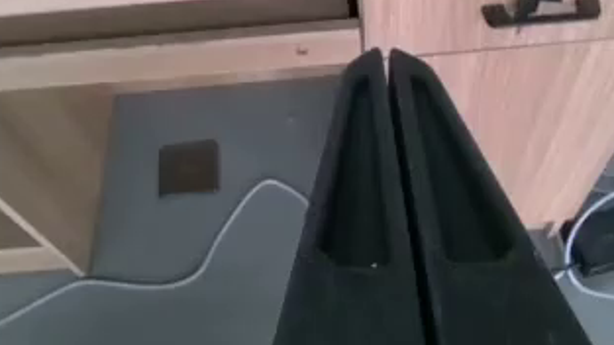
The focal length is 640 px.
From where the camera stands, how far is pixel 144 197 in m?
1.07

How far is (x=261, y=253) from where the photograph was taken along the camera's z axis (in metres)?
1.02

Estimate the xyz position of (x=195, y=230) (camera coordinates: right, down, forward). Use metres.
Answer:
(-0.178, 0.089, 1.044)

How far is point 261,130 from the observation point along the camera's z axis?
1.11m

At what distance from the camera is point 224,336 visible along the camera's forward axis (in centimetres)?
97.7

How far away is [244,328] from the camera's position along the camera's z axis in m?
0.98

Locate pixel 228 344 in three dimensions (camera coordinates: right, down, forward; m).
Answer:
(-0.114, 0.249, 0.974)

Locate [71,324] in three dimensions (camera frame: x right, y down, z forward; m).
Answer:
(-0.353, 0.225, 0.997)

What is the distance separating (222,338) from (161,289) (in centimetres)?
12.3

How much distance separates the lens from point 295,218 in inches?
41.06

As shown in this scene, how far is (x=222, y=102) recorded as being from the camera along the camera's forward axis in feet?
3.72

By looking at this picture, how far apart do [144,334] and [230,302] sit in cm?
13.4

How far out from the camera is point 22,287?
1.02m

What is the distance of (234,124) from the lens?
111.6 cm
